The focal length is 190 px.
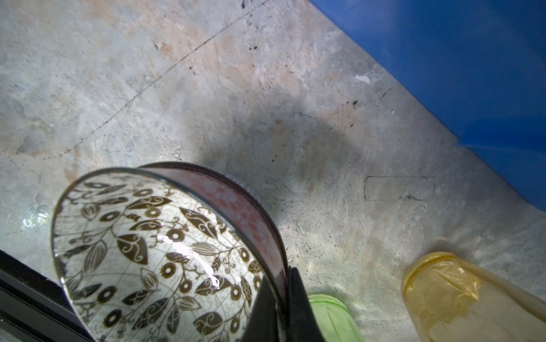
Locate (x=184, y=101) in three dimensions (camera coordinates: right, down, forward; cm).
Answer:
(-7.1, -4.6, 14.2)

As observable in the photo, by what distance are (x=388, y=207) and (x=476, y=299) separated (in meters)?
0.068

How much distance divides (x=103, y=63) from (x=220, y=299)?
0.178 metres

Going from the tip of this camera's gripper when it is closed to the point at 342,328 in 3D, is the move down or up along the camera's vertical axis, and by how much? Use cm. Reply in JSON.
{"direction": "down", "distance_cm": 5.8}

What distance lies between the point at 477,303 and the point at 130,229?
21.3 centimetres

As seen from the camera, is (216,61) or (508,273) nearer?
(216,61)

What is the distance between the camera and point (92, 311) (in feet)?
0.336

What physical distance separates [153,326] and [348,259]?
14.4 centimetres

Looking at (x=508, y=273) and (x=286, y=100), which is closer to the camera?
(x=286, y=100)

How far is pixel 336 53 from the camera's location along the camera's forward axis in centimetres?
13.4

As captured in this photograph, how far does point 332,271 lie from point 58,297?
9.77 inches

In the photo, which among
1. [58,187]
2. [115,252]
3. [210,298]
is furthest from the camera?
[58,187]

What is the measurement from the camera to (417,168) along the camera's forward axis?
147 millimetres

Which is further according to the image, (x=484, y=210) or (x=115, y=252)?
(x=484, y=210)

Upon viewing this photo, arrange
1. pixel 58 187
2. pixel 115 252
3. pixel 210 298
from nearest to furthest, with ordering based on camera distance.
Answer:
pixel 115 252, pixel 210 298, pixel 58 187

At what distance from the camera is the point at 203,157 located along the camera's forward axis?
14.9 cm

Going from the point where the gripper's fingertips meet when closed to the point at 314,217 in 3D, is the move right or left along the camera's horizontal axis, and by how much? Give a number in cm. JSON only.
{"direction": "right", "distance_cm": 2.8}

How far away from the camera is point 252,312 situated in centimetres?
6.8

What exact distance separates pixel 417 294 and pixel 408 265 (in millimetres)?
21

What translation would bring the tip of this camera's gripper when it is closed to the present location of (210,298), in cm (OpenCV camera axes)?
(-4.7, 3.4, 3.8)

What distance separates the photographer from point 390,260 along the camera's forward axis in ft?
0.532

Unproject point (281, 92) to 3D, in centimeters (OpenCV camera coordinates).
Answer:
(0.1, -5.1, 14.0)

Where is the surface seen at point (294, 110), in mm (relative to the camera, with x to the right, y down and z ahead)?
(10, -40, 142)

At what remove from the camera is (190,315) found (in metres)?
0.126

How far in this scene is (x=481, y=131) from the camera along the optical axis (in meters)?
0.135

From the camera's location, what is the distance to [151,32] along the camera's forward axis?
0.441 feet

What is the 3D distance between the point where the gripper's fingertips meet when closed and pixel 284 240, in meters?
0.067
